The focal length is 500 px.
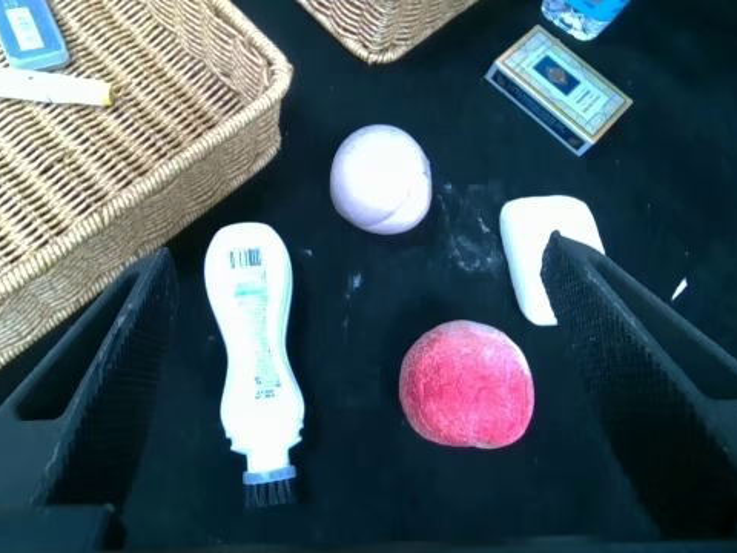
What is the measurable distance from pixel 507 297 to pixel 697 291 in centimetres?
14.9

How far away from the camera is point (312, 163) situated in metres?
0.339

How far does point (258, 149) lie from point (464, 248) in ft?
0.494

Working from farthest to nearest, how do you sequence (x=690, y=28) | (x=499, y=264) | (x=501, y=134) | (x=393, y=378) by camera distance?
(x=690, y=28), (x=501, y=134), (x=499, y=264), (x=393, y=378)

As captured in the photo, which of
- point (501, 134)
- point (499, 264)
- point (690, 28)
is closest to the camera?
point (499, 264)

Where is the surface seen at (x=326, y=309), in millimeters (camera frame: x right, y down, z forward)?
(-26, 20, 305)

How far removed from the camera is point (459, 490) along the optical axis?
28.6cm

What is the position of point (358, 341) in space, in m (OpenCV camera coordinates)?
(-0.007, 0.040, 0.302)

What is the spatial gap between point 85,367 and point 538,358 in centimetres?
29.5

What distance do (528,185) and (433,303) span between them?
0.124 meters

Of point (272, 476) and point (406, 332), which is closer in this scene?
point (272, 476)

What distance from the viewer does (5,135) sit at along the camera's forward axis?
0.283 metres

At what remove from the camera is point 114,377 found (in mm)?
79

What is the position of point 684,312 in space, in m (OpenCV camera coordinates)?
(0.219, 0.025, 0.368)

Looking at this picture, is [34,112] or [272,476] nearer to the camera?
[272,476]

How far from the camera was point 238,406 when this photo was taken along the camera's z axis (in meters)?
0.241

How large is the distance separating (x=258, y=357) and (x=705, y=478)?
202 millimetres

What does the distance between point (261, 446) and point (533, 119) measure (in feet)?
1.039

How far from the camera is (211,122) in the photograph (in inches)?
12.75

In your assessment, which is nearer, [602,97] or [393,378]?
[393,378]

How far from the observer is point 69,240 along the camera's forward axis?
0.216 m

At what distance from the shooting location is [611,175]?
0.397 meters

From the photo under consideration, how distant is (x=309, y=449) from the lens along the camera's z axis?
0.898 ft
